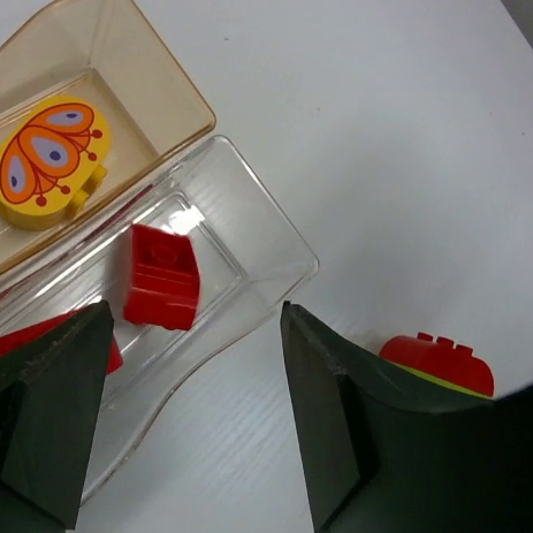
Would the NumPy slice img[:, img.shape[1] // 2:] include the yellow butterfly-print brick at column 50, row 164? No.
Which half of the photo, right or left, would you crop off to get rid of the part of the peach bin at column 176, row 83? Left.
